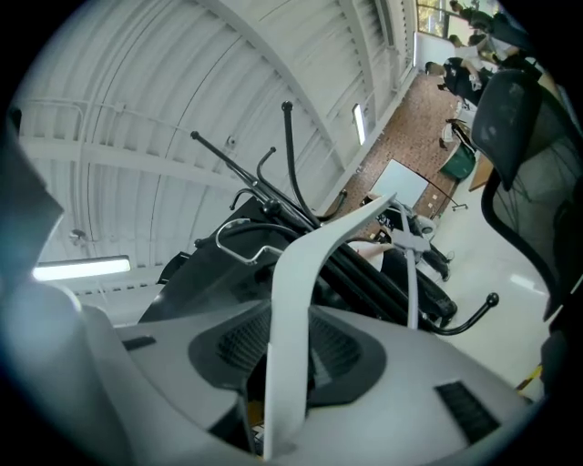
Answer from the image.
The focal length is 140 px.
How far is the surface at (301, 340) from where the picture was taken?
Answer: The depth of the surface at (301, 340) is 0.09 meters.
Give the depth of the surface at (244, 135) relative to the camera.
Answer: The surface at (244, 135) is at a depth of 1.44 meters.
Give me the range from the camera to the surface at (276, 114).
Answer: In camera coordinates, the surface at (276, 114) has a depth of 1.50 meters.
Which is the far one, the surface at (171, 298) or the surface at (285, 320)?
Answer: Given the surface at (171, 298) and the surface at (285, 320), the farther one from the lens is the surface at (171, 298).
